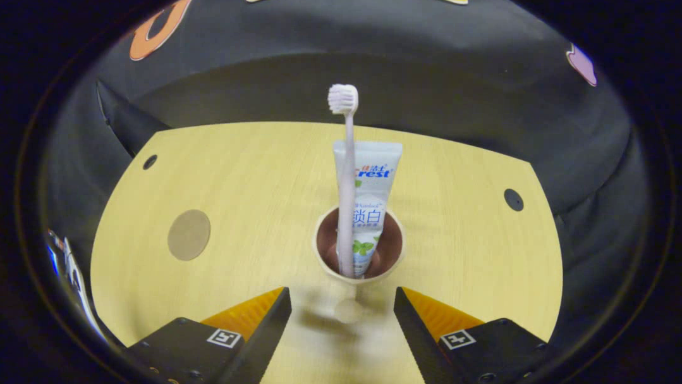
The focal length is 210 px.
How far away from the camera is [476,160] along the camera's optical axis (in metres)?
0.361

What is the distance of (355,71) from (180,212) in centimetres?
39.9

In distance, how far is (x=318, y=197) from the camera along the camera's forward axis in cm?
27.6

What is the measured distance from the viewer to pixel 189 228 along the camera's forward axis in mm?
229

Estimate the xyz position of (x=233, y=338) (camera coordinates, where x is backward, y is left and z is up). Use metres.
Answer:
(-0.058, 0.047, -0.069)

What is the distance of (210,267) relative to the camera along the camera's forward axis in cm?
19.3

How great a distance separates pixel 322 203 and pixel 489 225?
0.255m

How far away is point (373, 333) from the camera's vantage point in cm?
16.3

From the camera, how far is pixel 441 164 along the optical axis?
342 millimetres

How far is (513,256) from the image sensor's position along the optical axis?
0.714 feet

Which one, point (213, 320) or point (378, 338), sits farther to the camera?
point (378, 338)

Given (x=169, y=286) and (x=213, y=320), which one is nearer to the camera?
(x=213, y=320)

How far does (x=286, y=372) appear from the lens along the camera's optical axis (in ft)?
0.409

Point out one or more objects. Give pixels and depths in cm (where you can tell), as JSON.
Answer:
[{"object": "cup", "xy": [359, 269], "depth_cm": 17.5}, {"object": "coaster", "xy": [189, 235], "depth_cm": 22.2}, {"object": "toothbrush", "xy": [346, 181]}, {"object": "toothpaste", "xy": [370, 193]}]

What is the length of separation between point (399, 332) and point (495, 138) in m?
0.474

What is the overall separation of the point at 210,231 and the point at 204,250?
31 millimetres

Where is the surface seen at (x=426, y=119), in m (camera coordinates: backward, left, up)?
(-0.384, -0.175, 0.176)

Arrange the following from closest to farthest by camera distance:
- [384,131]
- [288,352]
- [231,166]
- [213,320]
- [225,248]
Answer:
[213,320] < [288,352] < [225,248] < [231,166] < [384,131]
